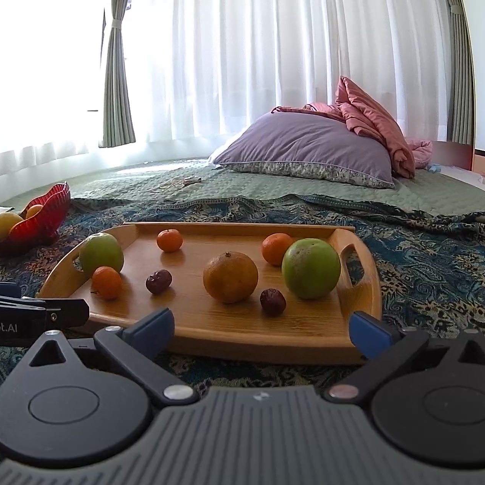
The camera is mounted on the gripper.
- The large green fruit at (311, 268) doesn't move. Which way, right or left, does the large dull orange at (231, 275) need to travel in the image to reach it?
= right
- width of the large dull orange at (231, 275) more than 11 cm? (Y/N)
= N.
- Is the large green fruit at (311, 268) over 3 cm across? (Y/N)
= Y.
